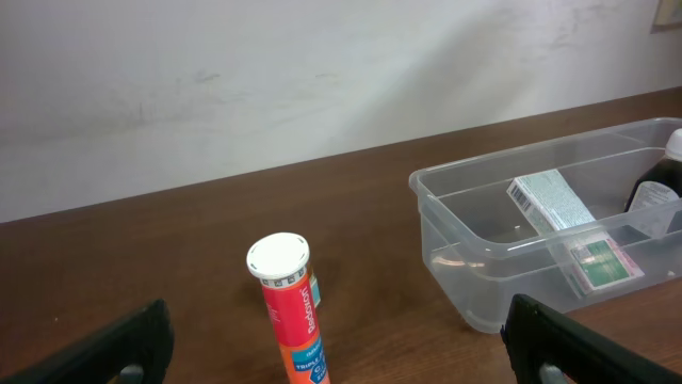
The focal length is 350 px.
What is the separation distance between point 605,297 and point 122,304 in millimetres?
467

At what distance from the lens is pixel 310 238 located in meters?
0.429

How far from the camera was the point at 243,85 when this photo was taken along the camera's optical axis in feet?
1.828

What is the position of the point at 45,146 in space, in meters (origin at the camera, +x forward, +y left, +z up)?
(0.527, 0.456, 0.071)

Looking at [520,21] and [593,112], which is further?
[593,112]

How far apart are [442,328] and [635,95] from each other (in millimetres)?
801

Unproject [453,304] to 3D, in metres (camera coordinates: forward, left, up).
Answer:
(0.316, -0.102, -0.102)

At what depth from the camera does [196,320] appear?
33.4 centimetres

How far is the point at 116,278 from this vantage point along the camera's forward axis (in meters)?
0.401

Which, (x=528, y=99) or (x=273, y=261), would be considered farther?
(x=528, y=99)

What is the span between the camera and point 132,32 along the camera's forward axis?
0.490 metres

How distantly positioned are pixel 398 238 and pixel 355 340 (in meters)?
0.147

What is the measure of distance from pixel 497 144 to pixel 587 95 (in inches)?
12.01

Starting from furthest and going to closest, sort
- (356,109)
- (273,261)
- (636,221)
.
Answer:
(356,109) → (636,221) → (273,261)

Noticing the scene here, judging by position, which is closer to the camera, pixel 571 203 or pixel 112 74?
pixel 571 203

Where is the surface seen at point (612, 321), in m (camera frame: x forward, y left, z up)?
(0.282, -0.223, -0.106)

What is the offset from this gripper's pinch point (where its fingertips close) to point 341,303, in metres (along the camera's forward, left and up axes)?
(0.237, -0.001, -0.072)

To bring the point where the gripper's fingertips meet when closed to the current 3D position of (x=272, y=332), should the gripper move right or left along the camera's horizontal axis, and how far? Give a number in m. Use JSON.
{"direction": "left", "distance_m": 0.062}

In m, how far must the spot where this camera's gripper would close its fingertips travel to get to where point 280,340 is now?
0.128

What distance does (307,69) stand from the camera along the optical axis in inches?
22.47

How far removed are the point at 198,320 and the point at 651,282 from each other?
41.8cm

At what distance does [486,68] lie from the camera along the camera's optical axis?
64.8cm

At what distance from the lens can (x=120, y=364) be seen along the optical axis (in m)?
0.074

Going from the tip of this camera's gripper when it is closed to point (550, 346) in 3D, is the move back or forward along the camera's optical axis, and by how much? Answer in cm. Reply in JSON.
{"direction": "back", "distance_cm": 1.9}

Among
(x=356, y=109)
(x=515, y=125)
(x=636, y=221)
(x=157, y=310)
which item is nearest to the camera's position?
(x=157, y=310)

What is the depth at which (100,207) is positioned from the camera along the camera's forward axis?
0.570m

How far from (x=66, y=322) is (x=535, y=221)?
47.9 centimetres
